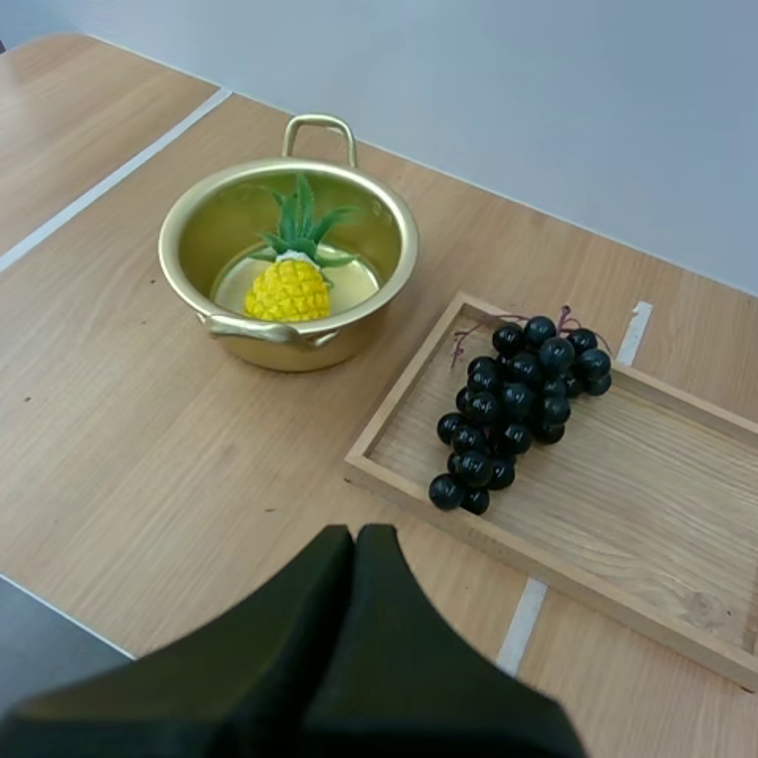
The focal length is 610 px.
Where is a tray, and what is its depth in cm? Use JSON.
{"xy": [660, 517], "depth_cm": 38.0}
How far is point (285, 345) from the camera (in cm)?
35.5
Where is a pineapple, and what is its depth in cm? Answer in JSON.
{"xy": [291, 288], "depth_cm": 39.6}
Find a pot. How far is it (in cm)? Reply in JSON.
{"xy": [218, 220], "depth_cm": 43.7}
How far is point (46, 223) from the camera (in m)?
0.48
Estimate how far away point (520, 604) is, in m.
0.35
